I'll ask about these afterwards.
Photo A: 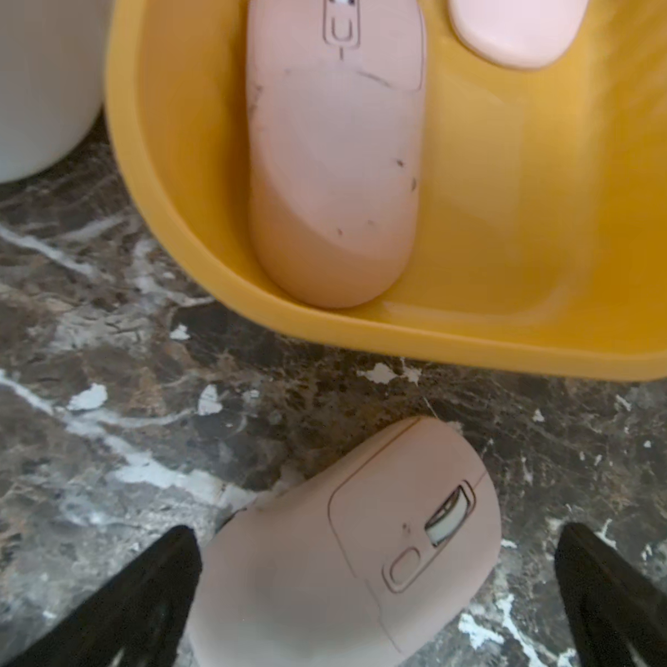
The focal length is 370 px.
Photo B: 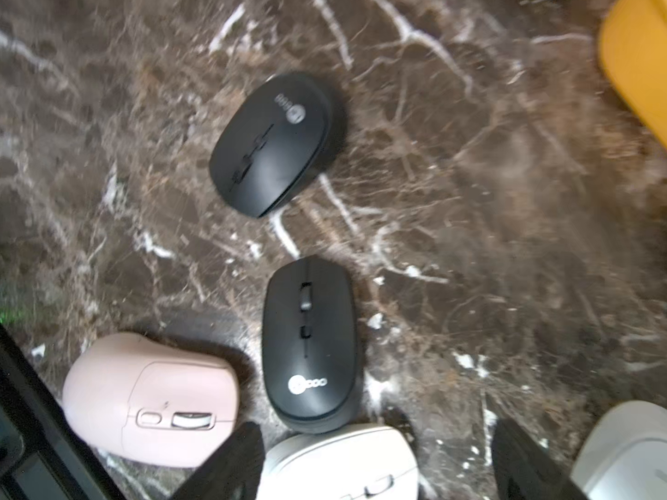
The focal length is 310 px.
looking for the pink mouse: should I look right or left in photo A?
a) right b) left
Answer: a
